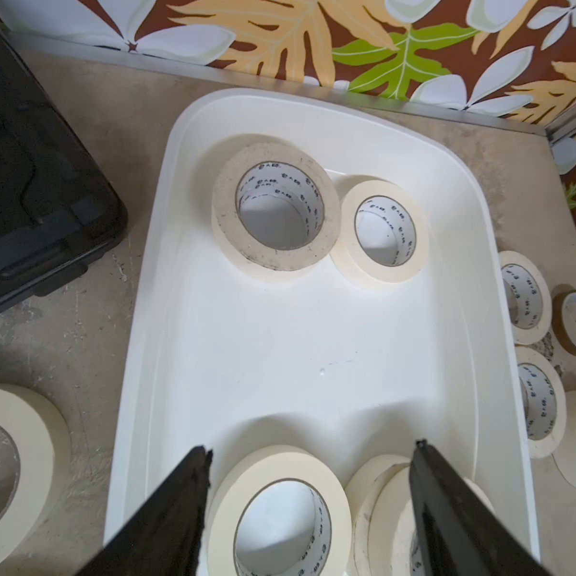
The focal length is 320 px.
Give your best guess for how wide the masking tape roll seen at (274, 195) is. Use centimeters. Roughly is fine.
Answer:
12cm
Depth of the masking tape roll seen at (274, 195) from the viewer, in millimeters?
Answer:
361mm
